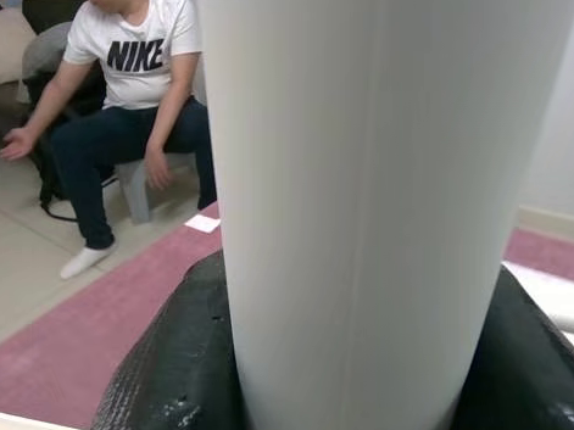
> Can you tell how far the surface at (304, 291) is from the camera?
5.4 centimeters
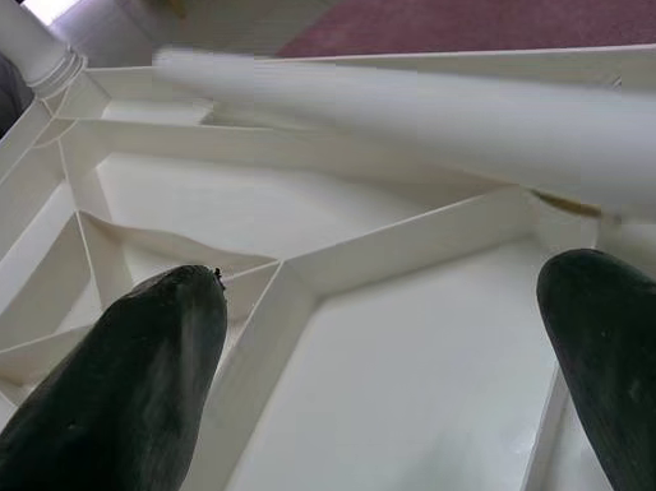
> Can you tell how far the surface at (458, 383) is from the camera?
16.3 centimeters
